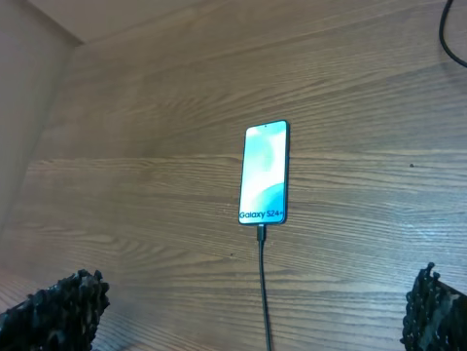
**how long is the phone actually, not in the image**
About 0.157 metres

